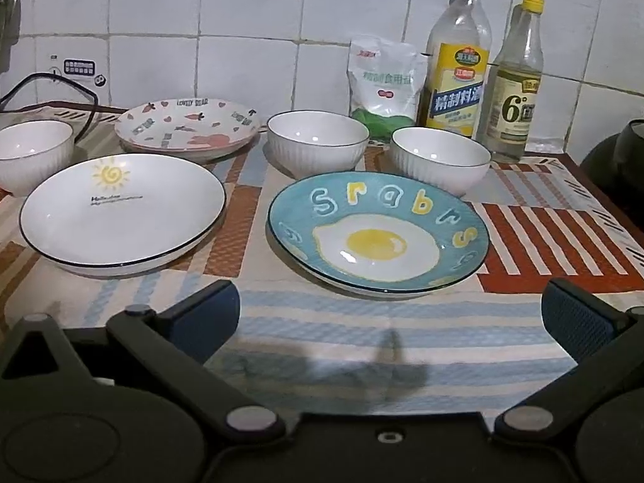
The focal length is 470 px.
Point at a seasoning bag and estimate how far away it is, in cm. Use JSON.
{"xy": [386, 88], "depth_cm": 66.4}
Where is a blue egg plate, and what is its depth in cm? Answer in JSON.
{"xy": [378, 233], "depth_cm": 45.0}
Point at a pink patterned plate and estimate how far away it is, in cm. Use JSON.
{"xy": [187, 129], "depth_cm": 61.9}
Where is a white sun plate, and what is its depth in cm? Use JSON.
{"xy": [122, 207], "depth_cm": 41.7}
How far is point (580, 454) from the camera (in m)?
0.047
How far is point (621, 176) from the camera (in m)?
0.639
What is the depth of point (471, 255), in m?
0.410
